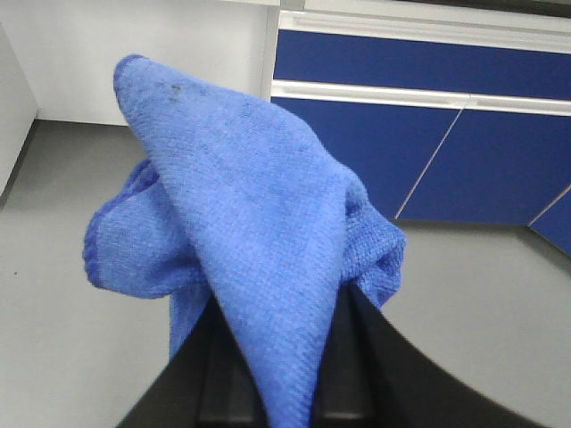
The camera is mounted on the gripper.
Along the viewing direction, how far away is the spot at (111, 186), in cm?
~133.0 centimeters
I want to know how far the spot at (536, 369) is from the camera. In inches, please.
~46.0 inches
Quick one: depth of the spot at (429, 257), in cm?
~132.5 centimeters
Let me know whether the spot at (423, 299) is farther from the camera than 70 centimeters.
Yes
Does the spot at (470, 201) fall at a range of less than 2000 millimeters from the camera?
Yes
